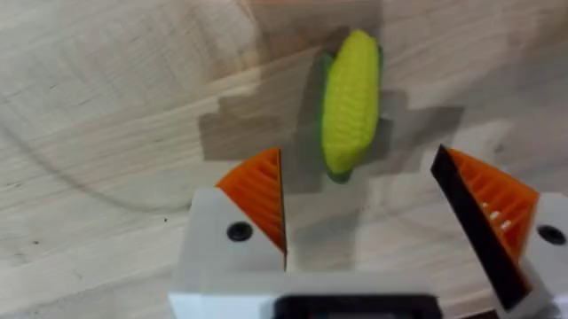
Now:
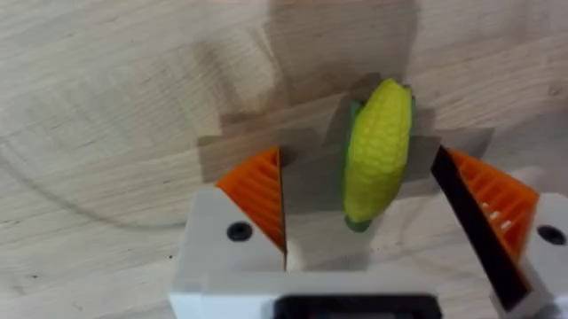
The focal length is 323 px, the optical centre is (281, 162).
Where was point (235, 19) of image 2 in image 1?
out of view
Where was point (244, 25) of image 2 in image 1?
out of view
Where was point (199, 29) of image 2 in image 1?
out of view
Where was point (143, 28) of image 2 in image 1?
out of view
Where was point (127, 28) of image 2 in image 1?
out of view
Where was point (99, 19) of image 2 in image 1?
out of view
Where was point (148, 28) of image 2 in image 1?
out of view
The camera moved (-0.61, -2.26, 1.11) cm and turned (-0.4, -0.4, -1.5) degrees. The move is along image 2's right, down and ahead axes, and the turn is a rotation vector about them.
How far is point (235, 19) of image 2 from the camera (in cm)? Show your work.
Match in image 1: out of view, so can't triangulate
Depth ≈ 13.5 cm
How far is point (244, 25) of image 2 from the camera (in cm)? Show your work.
Match in image 1: out of view, so can't triangulate
Depth ≈ 13.6 cm
